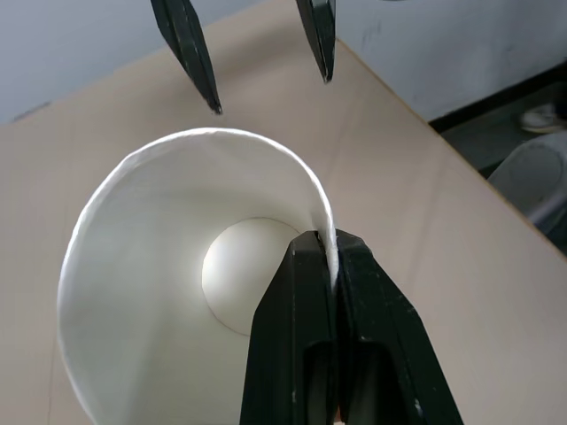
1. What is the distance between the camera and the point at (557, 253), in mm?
238mm.
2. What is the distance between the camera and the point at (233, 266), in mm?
143mm.
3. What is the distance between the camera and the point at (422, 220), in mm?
279mm.
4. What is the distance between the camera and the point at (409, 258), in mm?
264mm.
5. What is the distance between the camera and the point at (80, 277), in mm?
79mm.
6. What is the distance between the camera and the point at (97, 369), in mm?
78mm.
